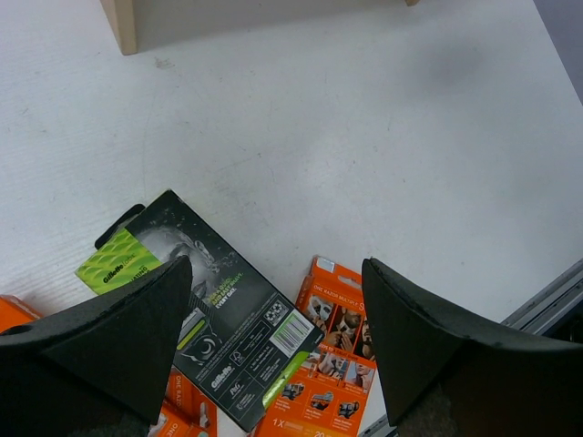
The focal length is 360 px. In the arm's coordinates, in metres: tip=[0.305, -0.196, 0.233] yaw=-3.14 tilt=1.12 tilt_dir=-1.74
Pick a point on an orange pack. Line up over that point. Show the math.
Orange pack: at (322, 401)
Where the gripper would land: (222, 279)
Error right in the picture ~ 0.108 m
Error up in the picture ~ -0.111 m
Picture right, in the arm's axes = (cos(yaw), sin(yaw)) = (cos(-3.14), sin(-3.14)) = (-1.000, -0.002)
Picture up, in the arm's axes = (-sin(yaw), cos(yaw)) = (0.002, -1.000)
Move = error right * picture right + error up * picture up = 0.108 * (-1.000, -0.002) + (-0.111) * (0.002, -1.000) = (-0.108, 0.111) m
Goal = tip + move = (0.305, -0.196) + (-0.108, 0.111) = (0.197, -0.085) m
Length of the move = sqrt((-0.108)**2 + 0.111**2) = 0.155 m
Lined up before the move (within 0.02 m)? 0.155 >= 0.02, so no
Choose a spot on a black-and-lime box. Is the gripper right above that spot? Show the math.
Black-and-lime box: at (246, 339)
Where the gripper would land: (222, 279)
Error right in the picture ~ 0.020 m
Error up in the picture ~ -0.046 m
Picture right, in the arm's axes = (cos(yaw), sin(yaw)) = (cos(-3.14), sin(-3.14)) = (-1.000, -0.002)
Picture up, in the arm's axes = (-sin(yaw), cos(yaw)) = (0.002, -1.000)
Move = error right * picture right + error up * picture up = 0.020 * (-1.000, -0.002) + (-0.046) * (0.002, -1.000) = (-0.020, 0.046) m
Goal = tip + move = (0.305, -0.196) + (-0.020, 0.046) = (0.285, -0.150) m
Length of the move = sqrt((-0.020)**2 + 0.046**2) = 0.050 m
Lined up (within 0.02 m)? 0.050 >= 0.02, so no
